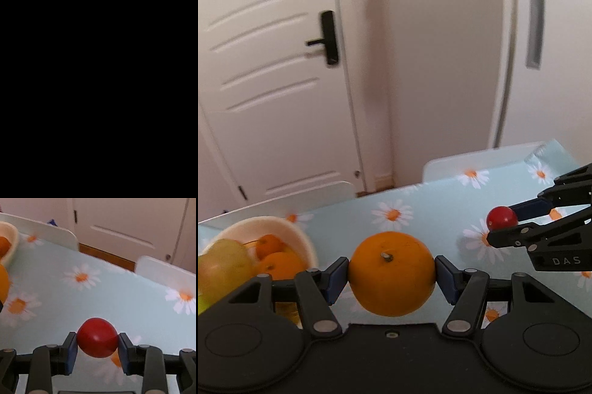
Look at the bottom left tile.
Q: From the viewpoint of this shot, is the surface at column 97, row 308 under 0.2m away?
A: no
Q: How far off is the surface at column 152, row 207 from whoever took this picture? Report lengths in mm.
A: approx. 1049mm
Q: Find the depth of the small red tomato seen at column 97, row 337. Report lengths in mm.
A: approx. 134mm
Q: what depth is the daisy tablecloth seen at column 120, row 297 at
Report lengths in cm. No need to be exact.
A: approx. 26cm
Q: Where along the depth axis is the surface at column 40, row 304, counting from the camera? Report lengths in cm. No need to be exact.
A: approx. 26cm
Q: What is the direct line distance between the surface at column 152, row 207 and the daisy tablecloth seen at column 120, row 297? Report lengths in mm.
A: approx. 984mm
